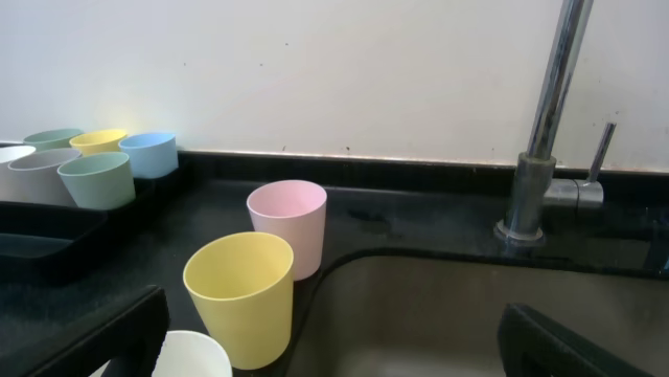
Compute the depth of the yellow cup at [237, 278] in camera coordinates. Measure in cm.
28.2 cm
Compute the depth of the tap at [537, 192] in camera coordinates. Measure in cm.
36.9 cm
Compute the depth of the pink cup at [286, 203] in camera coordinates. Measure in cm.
36.5 cm
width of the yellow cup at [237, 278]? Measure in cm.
6.8 cm
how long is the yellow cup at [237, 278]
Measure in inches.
4.0 in
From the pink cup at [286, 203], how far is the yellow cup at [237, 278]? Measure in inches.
4.2 in
